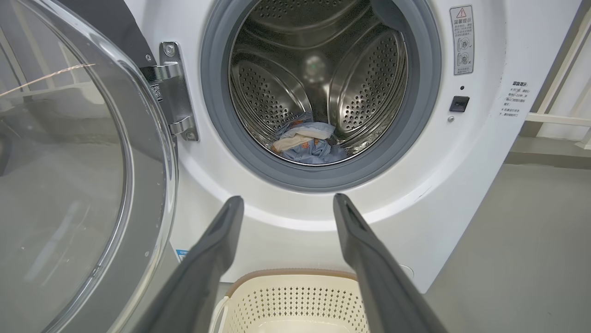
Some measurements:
The depth at the point at (366,287) is 6.7 cm.
For the point at (373,180) versus the point at (334,48), closer to the camera is the point at (373,180).
Along the camera's viewing axis, the drum seen at (322,60) is 59.7 cm out.
Of the pair the point at (129,227) and the point at (184,191), the one farther out is the point at (184,191).
The point at (518,264) appears at a camera distance of 57.1 cm.
Taking depth into account, the drum seen at (322,60) and the point at (184,191) are 46.6 cm apart.
Along the camera's viewing axis, the point at (488,282) is 53.2 cm out.
